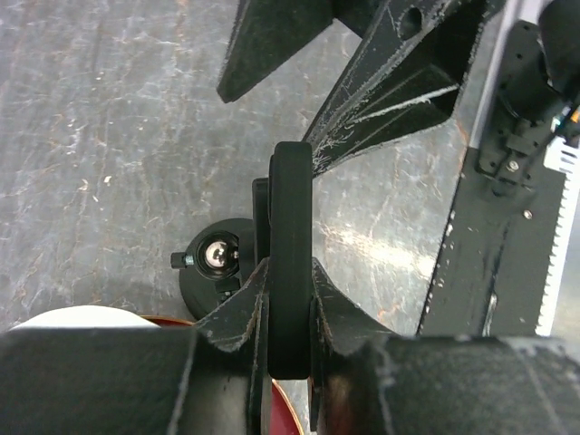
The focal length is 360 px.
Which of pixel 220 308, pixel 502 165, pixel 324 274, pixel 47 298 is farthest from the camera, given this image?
pixel 502 165

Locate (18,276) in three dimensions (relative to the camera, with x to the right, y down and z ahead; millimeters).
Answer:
(-272, 57, 345)

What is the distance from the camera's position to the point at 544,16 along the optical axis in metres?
0.307

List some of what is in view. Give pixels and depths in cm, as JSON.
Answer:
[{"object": "phone", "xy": [290, 246], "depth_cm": 10.4}]

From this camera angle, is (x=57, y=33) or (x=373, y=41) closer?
(x=373, y=41)

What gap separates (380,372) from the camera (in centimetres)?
3.5

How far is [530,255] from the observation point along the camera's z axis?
0.370 meters

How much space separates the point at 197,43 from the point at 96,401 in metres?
0.439

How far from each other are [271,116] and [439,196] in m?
0.202

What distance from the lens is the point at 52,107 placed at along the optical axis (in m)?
0.379

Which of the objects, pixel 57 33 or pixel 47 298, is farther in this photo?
pixel 57 33

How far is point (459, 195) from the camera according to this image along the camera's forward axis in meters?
0.381

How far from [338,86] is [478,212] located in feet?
0.997

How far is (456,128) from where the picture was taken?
0.398 m

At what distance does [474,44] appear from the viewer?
124 mm

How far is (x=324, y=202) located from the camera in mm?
374

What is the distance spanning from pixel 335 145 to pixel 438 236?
0.865ft

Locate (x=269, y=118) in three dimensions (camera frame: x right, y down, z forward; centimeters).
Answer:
(-2.8, -11.0, 38.9)
